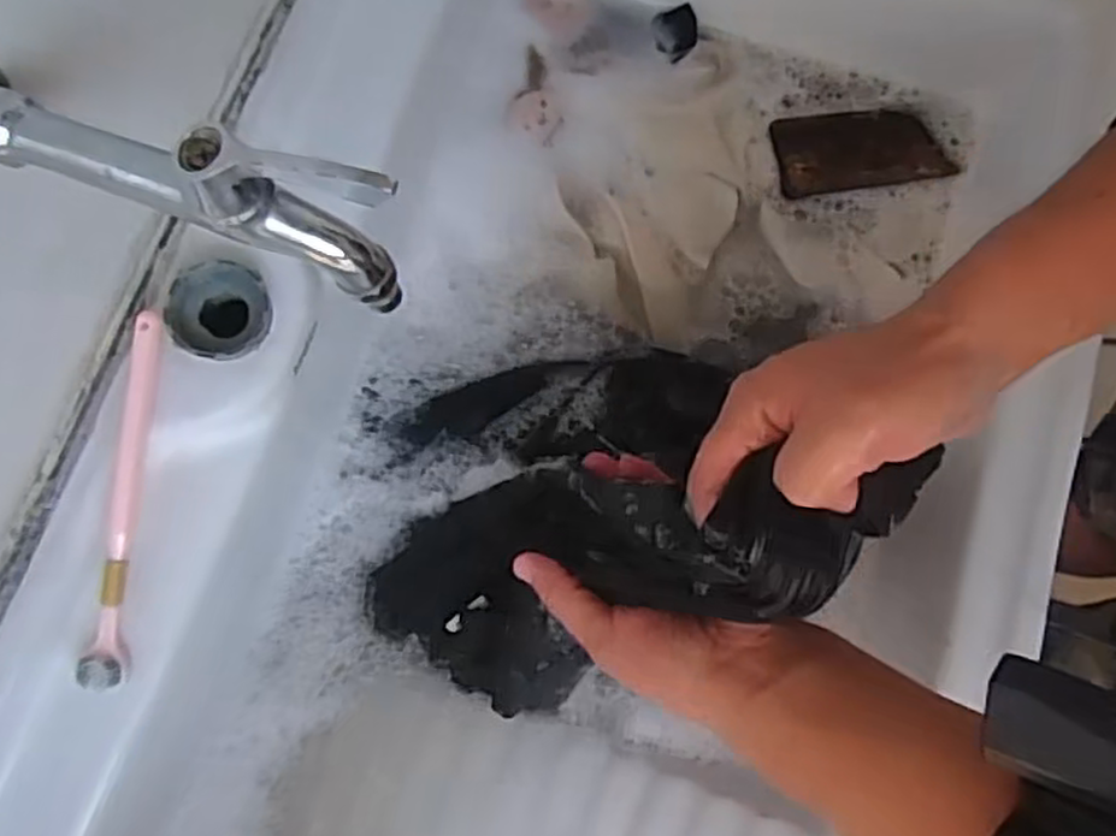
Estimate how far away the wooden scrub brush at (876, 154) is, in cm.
62.0
